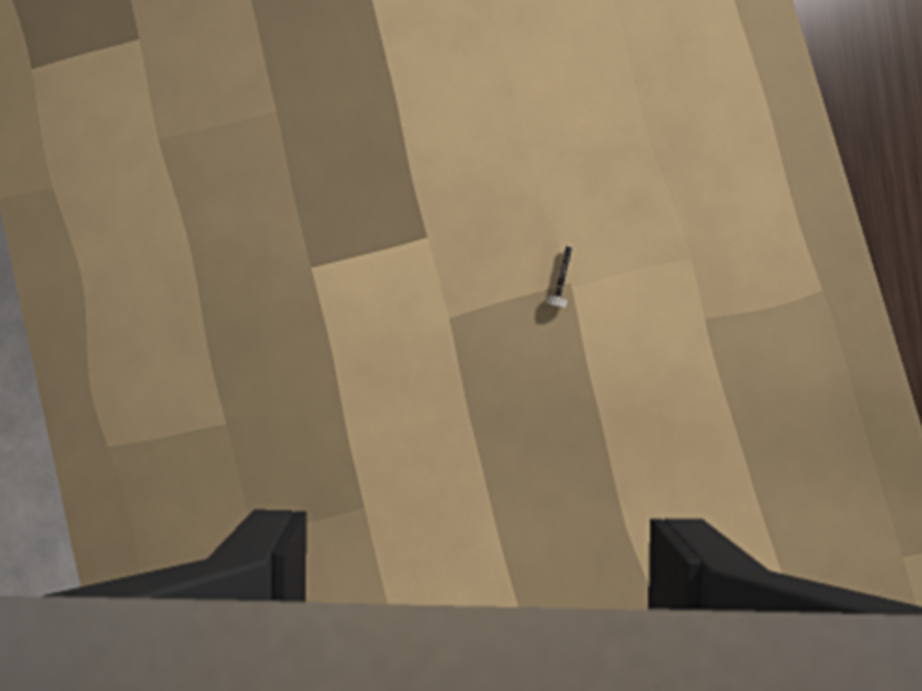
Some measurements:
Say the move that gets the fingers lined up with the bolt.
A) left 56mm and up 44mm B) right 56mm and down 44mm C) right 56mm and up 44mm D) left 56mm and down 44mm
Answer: C
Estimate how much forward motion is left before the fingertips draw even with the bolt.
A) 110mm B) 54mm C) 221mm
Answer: C
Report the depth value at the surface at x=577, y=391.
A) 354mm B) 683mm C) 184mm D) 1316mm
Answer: A
